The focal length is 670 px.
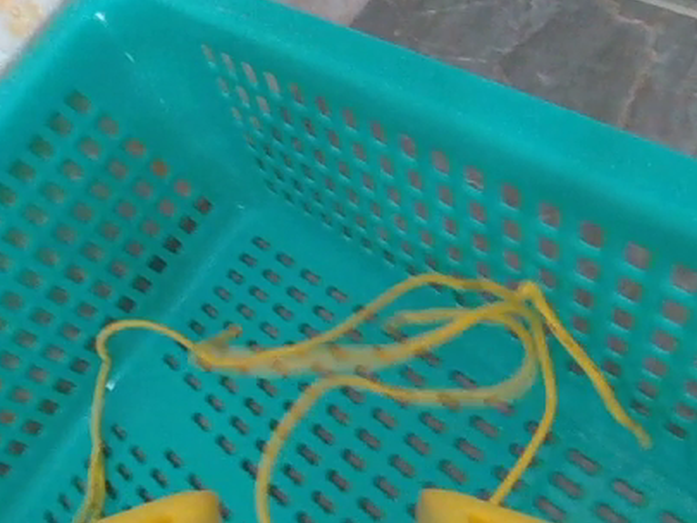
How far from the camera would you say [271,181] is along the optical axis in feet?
0.886

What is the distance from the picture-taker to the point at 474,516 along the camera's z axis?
8.2 centimetres

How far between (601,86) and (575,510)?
159mm

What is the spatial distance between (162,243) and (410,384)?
119 millimetres

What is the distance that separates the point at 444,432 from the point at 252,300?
96mm

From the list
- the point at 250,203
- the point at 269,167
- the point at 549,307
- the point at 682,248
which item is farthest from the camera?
the point at 250,203

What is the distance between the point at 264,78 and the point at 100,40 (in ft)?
0.212

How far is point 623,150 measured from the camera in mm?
137

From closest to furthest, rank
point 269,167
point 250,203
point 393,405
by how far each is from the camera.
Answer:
1. point 393,405
2. point 269,167
3. point 250,203

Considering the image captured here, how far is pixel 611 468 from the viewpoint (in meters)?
0.206

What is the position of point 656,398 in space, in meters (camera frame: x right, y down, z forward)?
(0.082, 0.037, 0.182)

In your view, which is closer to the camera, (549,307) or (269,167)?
(549,307)

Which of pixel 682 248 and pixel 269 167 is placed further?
pixel 269 167

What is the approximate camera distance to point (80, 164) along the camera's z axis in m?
0.244

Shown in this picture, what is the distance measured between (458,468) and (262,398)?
0.078 metres

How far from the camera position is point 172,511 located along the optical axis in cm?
8.1

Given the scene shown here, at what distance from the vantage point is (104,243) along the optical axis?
10.32 inches

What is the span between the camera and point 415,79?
0.533 feet

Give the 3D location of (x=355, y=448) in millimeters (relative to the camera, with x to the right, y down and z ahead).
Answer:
(2, 66, 236)

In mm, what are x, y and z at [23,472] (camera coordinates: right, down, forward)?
(-136, 88, 272)

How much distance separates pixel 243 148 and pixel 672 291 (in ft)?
0.550

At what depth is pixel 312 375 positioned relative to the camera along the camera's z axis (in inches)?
9.96
